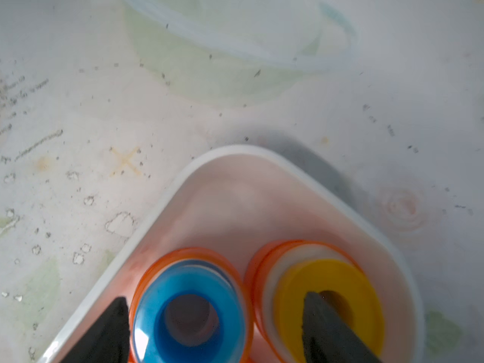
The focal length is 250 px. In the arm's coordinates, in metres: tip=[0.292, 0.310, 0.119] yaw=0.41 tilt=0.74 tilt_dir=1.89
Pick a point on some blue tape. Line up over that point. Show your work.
Blue tape: pixel (184, 278)
Where the gripper would land: (203, 282)
Gap right in the image ≈ -0.010 m
Gap up in the image ≈ 0.001 m
Image right, in the arm's axes = (cos(yaw), sin(yaw)) = (cos(0.41), sin(0.41)) = (0.917, 0.399)
Image up, in the arm's axes = (-sin(yaw), cos(yaw)) = (-0.399, 0.917)
Move = gap right · image right + gap up · image up = -0.010 · (0.917, 0.399) + 0.001 · (-0.399, 0.917) = (-0.010, -0.003) m
Goal = tip + move = (0.292, 0.310) + (-0.010, -0.003) = (0.282, 0.307) m
Distance to move = √((-0.010)² + (-0.003)²) = 0.010 m
Lined up before moving (within 0.02 m)? 0.010 < 0.02, so yes
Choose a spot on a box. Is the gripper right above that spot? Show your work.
Box: pixel (235, 155)
Where the gripper would land: (203, 282)
Gap right in the image ≈ 0.018 m
Gap up in the image ≈ 0.067 m
Image right, in the arm's axes = (cos(yaw), sin(yaw)) = (cos(0.41), sin(0.41)) = (0.917, 0.399)
Image up, in the arm's axes = (-sin(yaw), cos(yaw)) = (-0.399, 0.917)
Move = gap right · image right + gap up · image up = 0.018 · (0.917, 0.399) + 0.067 · (-0.399, 0.917) = (-0.010, 0.069) m
Goal = tip + move = (0.292, 0.310) + (-0.010, 0.069) = (0.282, 0.379) m
Distance to move = √((-0.010)² + 0.069²) = 0.070 m
Lined up (within 0.02 m)? 0.070 ≥ 0.02, so no
